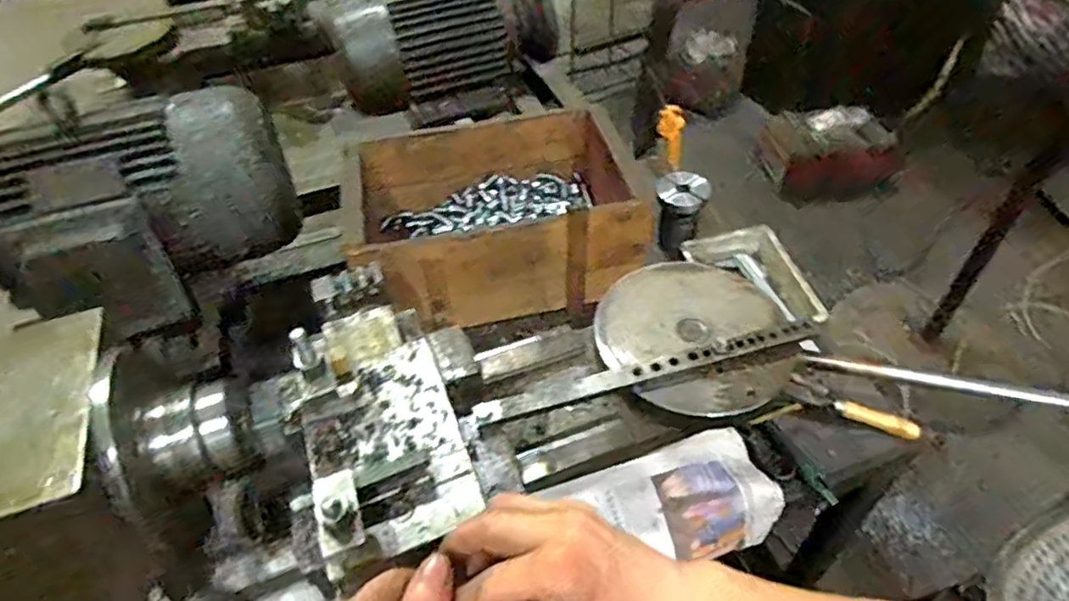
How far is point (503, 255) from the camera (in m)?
0.779
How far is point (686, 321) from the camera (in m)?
0.609
